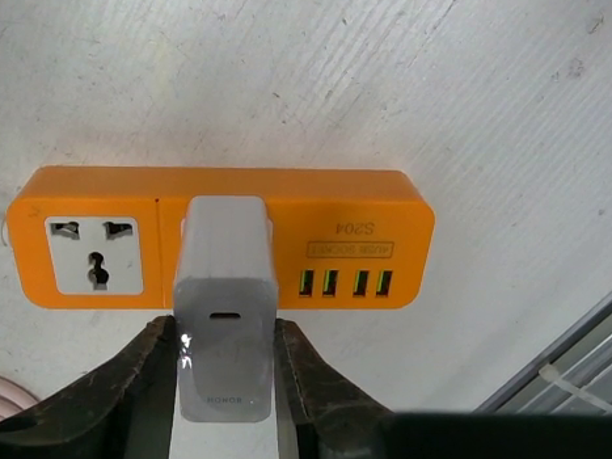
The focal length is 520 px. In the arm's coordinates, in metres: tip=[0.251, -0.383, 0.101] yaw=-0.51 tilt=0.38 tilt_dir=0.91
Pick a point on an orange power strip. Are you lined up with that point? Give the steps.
Orange power strip: at (93, 230)
Spot straight below the gripper: (227, 331)
Error right in the picture ~ -0.048 m
Error up in the picture ~ 0.010 m
Picture right, in the arm's axes = (cos(yaw), sin(yaw)) = (cos(-0.51), sin(-0.51)) = (0.873, -0.488)
Picture up, in the arm's axes = (-sin(yaw), cos(yaw)) = (0.488, 0.873)
Move = error right * picture right + error up * picture up = -0.048 * (0.873, -0.488) + 0.010 * (0.488, 0.873) = (-0.037, 0.032) m
New position = tip + move = (0.251, -0.383) + (-0.037, 0.032) = (0.214, -0.351) m
Distance to move = sqrt((-0.037)**2 + 0.032**2) = 0.049 m
Lined up (within 0.02 m)? 0.049 >= 0.02, so no
